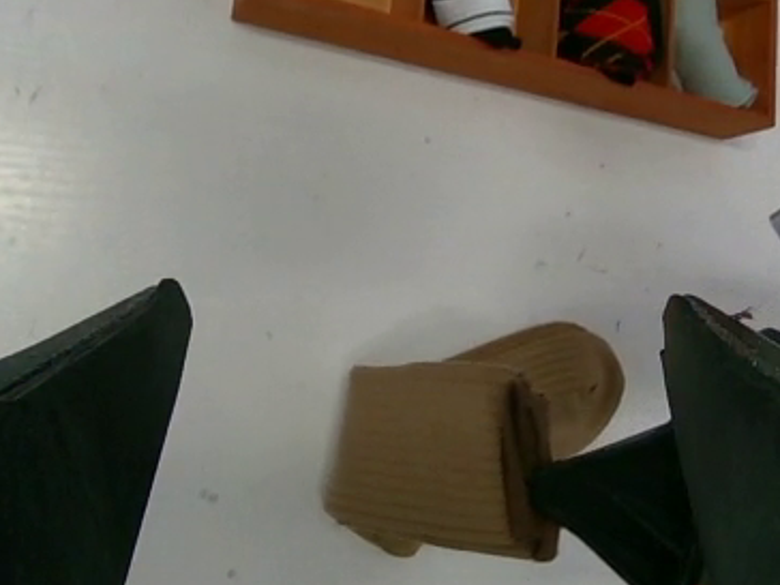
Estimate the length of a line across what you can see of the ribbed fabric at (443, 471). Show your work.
Real size: about 7.9 cm
Endpoints: (440, 545), (448, 363)
Size in the image = sqrt((448 - 440)^2 + (545 - 363)^2) = 182 px
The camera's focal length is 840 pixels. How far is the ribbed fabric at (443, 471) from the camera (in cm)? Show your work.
Distance from the camera = focal length * real size / size in the image = 840 * 7.9 / 182 = 36.5 cm
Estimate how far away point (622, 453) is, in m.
0.317
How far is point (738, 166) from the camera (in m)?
0.595
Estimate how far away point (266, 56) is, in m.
0.454
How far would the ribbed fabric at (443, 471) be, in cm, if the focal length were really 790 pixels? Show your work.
Distance from the camera = focal length * real size / size in the image = 790 * 7.9 / 182 = 34.3 cm
